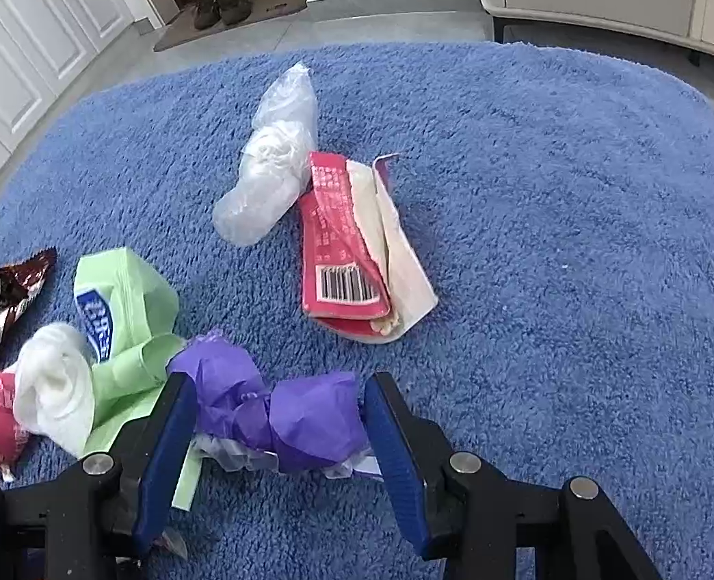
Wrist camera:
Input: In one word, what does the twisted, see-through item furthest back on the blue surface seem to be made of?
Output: Plastic
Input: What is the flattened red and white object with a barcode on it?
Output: It is a crushed carton.
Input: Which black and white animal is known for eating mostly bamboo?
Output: The giant panda
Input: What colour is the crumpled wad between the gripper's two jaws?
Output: Purple
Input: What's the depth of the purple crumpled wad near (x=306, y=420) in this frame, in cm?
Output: 11.1
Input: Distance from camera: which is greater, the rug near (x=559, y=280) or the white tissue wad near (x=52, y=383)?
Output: rug
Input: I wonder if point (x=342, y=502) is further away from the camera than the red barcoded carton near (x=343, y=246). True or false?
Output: false
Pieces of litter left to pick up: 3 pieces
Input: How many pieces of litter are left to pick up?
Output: There are 3 pieces of litter left to pick up.
